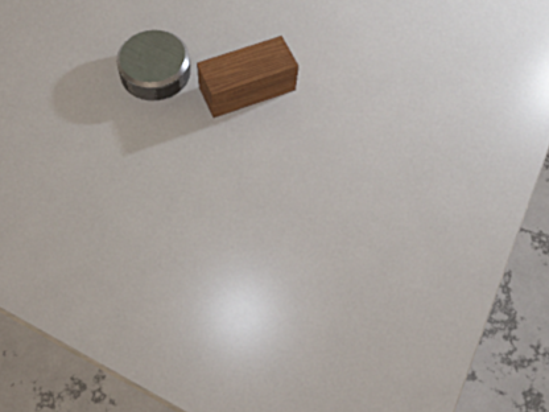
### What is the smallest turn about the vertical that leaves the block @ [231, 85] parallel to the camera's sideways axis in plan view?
Approx. 24 deg.

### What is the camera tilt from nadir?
Approx. 27 deg.

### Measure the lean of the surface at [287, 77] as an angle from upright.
Approx. 1 deg.

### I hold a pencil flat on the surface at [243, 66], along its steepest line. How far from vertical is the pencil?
Approx. 90 deg.

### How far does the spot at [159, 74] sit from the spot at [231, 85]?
Approx. 9 cm.

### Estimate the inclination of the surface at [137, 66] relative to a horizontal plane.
Approx. 0 deg.

